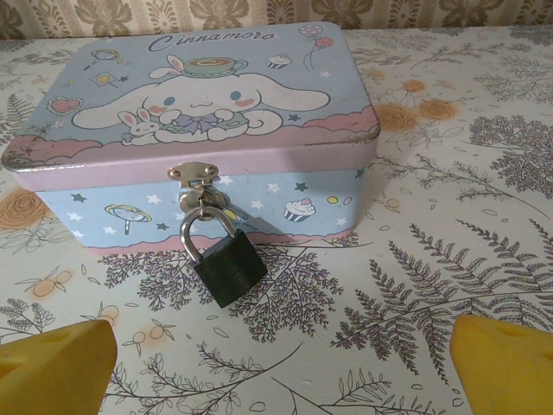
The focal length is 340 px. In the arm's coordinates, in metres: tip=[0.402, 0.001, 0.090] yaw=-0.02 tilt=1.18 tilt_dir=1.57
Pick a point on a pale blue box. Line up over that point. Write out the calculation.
Pale blue box: at (199, 112)
Where the gripper would land: (291, 401)
Gap right in the picture ≈ -0.038 m
Gap up in the picture ≈ 0.110 m
Picture right, in the arm's axes = (cos(yaw), sin(yaw)) = (cos(-0.02), sin(-0.02)) = (1.000, -0.020)
Picture up, in the arm's axes = (-sin(yaw), cos(yaw)) = (0.020, 1.000)
Move = gap right × picture right + gap up × picture up = -0.038 × (1.000, -0.020) + 0.110 × (0.020, 1.000) = (-0.036, 0.111) m
Target = tip + move = (0.402, 0.001) + (-0.036, 0.111) = (0.366, 0.112) m
Distance to move = √((-0.036)² + 0.111²) = 0.117 m
Lined up to begin with (within 0.02 m)? 0.117 ≥ 0.02, so no
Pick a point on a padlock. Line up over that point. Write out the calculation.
Padlock: at (226, 264)
Where the gripper would land: (291, 401)
Gap right in the picture ≈ -0.029 m
Gap up in the picture ≈ 0.057 m
Picture right, in the arm's axes = (cos(yaw), sin(yaw)) = (cos(-0.02), sin(-0.02)) = (1.000, -0.020)
Picture up, in the arm's axes = (-sin(yaw), cos(yaw)) = (0.020, 1.000)
Move = gap right × picture right + gap up × picture up = -0.029 × (1.000, -0.020) + 0.057 × (0.020, 1.000) = (-0.028, 0.058) m
Target = tip + move = (0.402, 0.001) + (-0.028, 0.058) = (0.374, 0.059) m
Distance to move = √((-0.028)² + 0.058²) = 0.064 m
Lined up to begin with (within 0.02 m)? 0.064 ≥ 0.02, so no
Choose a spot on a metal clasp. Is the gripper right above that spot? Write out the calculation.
Metal clasp: at (192, 175)
Where the gripper would land: (291, 401)
Gap right in the picture ≈ -0.041 m
Gap up in the picture ≈ 0.079 m
Picture right, in the arm's axes = (cos(yaw), sin(yaw)) = (cos(-0.02), sin(-0.02)) = (1.000, -0.020)
Picture up, in the arm's axes = (-sin(yaw), cos(yaw)) = (0.020, 1.000)
Move = gap right × picture right + gap up × picture up = -0.041 × (1.000, -0.020) + 0.079 × (0.020, 1.000) = (-0.039, 0.080) m
Target = tip + move = (0.402, 0.001) + (-0.039, 0.080) = (0.363, 0.081) m
Distance to move = √((-0.039)² + 0.080²) = 0.089 m
Lined up (within 0.02 m)? 0.089 ≥ 0.02, so no
